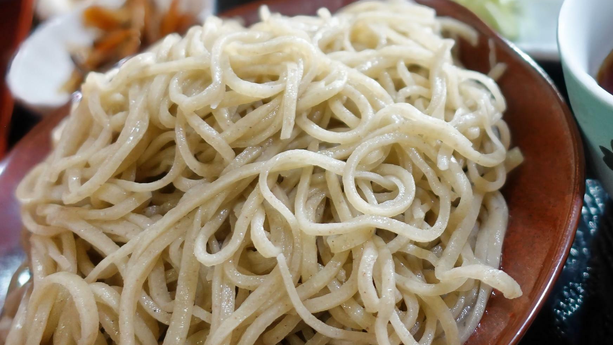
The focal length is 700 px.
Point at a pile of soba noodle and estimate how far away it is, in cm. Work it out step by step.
Pixel: (274, 190)
Opposite edges: (31, 236), (516, 151)
Size in the image = √((516 − 31)² + (236 − 151)²) = 492 px
Actual size ≈ 12.5 cm
Distance from the camera = focal length × actual size / size in the image = 700 × 12.5 / 492 = 17.8 cm
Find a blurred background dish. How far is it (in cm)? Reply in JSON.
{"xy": [73, 34], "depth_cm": 30.4}
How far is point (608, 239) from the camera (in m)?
0.191
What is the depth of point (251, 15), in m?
0.233
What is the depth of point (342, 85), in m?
0.183
